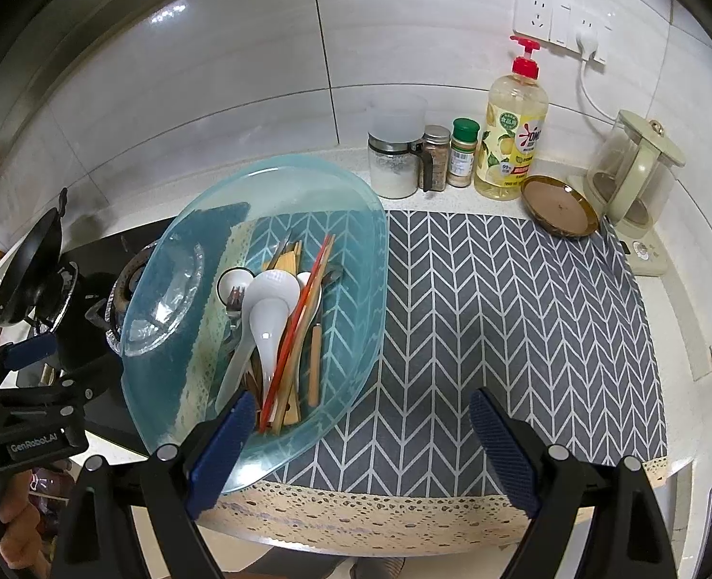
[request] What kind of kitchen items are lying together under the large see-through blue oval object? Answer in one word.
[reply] Utensils
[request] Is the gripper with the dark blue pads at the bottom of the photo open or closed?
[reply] Wide open
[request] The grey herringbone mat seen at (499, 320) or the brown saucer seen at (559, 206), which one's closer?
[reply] the grey herringbone mat
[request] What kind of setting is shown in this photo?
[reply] It is a kitchen counter against a tiled wall, with a stove on the left.
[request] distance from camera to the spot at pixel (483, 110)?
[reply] 37.8 centimetres
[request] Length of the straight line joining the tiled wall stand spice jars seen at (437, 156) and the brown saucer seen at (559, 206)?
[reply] 22.8 centimetres
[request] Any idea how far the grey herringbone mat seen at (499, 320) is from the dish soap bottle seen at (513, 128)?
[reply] 26.0 centimetres
